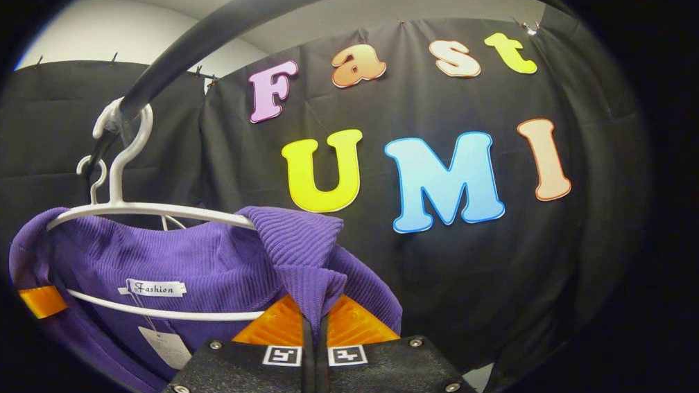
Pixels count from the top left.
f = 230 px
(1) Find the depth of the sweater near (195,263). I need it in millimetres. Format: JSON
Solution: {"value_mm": 150}
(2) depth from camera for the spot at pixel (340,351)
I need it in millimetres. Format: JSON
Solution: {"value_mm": 70}
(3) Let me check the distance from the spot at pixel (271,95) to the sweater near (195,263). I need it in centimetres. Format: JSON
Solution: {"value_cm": 105.3}
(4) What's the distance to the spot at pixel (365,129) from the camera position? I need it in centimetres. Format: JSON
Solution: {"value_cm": 85.2}
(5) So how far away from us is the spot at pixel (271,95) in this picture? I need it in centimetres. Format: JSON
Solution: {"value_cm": 95.0}
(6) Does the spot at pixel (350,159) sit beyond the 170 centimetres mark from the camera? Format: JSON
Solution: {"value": false}
